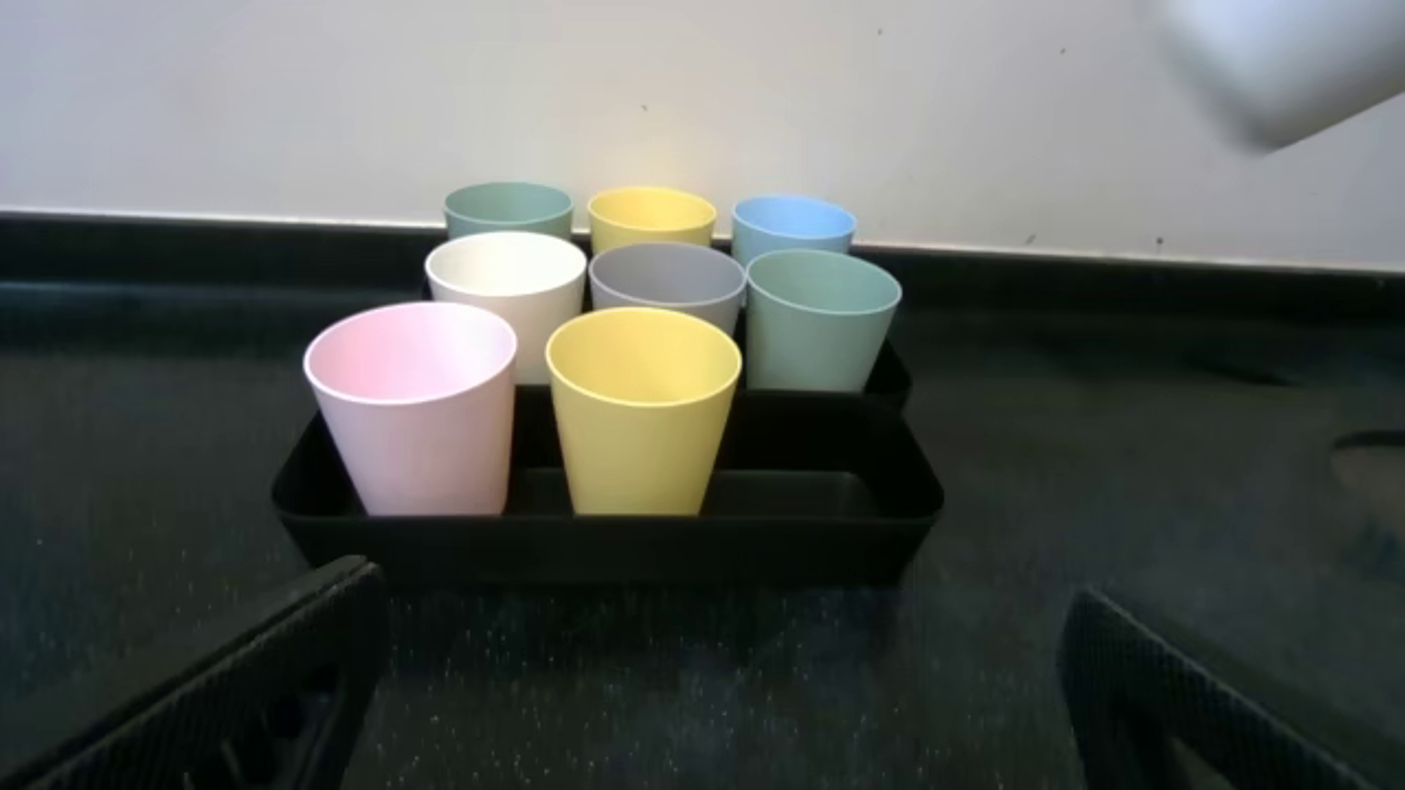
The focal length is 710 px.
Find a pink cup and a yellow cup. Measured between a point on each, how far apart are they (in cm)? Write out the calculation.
Pink cup: pixel (407, 365), depth ~ 28.7 cm
Yellow cup: pixel (646, 363), depth ~ 30.6 cm
Offset in the image plane ~ 9.6 cm
Depth offset = 30.6 - 28.7 = 1.9 cm
Straight-line distance = sqrt(offset in the image plane**2 + depth offset**2) = sqrt(9.6**2 + 1.9**2) = 9.8 cm
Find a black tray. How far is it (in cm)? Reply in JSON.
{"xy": [802, 534], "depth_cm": 27.3}
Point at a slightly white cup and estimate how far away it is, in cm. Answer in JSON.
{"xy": [510, 273], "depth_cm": 36.3}
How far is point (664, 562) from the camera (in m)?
0.279
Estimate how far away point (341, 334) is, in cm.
27.2
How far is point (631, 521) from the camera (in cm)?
26.1
